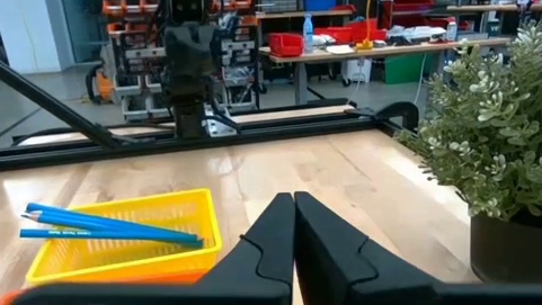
Give me the range from the camera to the spot at (94, 153).
[a] 61.9 cm
[b] 29.2 cm
a
Which is the more faraway one, the spot at (82, 0) or the spot at (534, 16)?
[a] the spot at (534, 16)
[b] the spot at (82, 0)
b
does the camera sit more than 130 cm from the spot at (264, 145)
[a] No
[b] Yes
a
